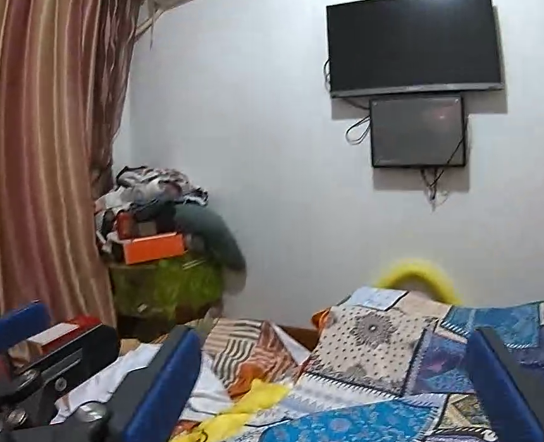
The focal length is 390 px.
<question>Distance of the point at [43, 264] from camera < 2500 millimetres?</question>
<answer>yes</answer>
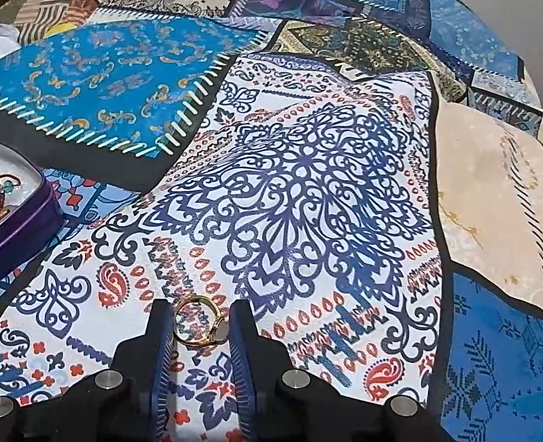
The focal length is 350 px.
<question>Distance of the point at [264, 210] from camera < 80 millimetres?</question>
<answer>no</answer>
